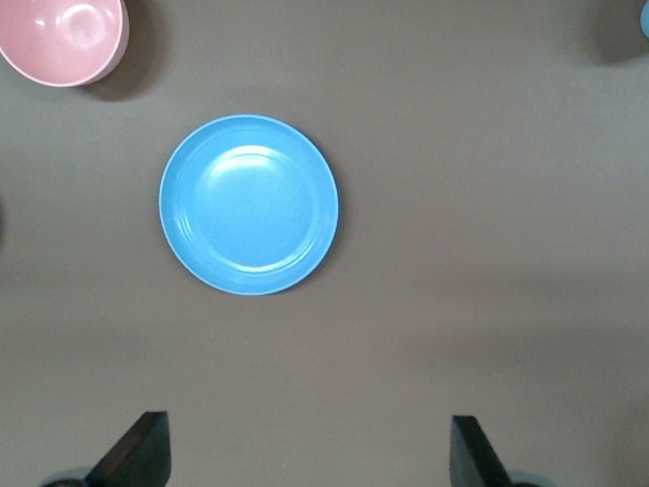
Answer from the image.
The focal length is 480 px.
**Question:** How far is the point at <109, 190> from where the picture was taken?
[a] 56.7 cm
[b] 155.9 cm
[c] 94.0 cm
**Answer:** a

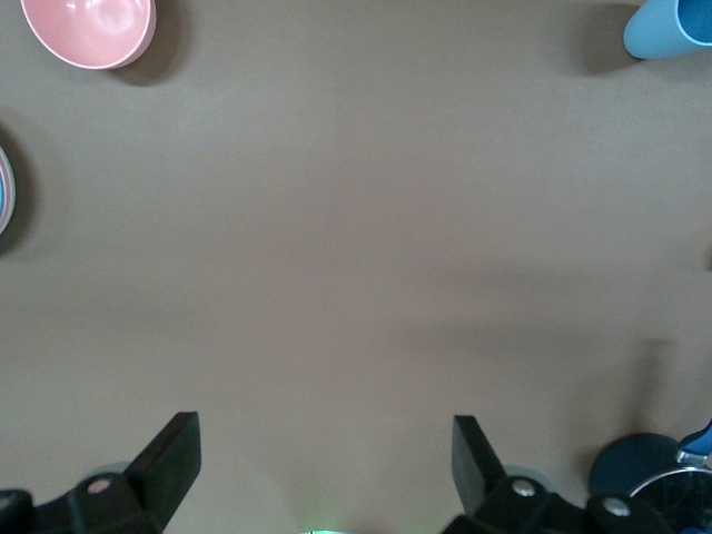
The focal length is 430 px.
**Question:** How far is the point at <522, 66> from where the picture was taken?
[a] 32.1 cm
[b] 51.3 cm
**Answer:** b

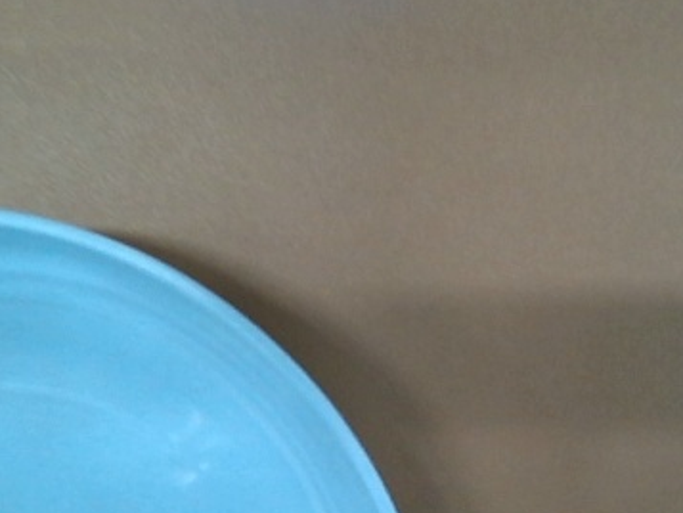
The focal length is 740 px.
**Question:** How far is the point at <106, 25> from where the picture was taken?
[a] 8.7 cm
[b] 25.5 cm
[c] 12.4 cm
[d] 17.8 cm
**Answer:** d

